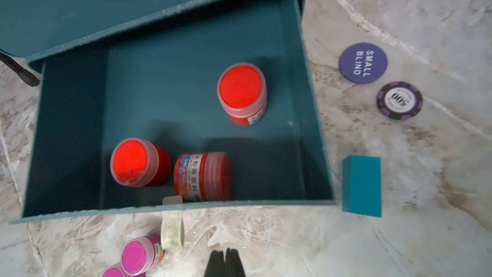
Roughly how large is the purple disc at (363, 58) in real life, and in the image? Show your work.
Real size: about 4.9 cm
Opposite edges: (363, 42), (363, 84)
Apparent size = 84 - 42 = 42 px
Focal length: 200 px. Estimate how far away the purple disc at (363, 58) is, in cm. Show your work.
Distance = focal length * real size / apparent size = 200 * 4.9 / 42 = 23.3 cm
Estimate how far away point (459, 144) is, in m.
0.191
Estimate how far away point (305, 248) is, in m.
0.203
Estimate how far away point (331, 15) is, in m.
0.256
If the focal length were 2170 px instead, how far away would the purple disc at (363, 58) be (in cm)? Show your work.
Distance = focal length * real size / apparent size = 2170 * 4.9 / 42 = 253.2 cm
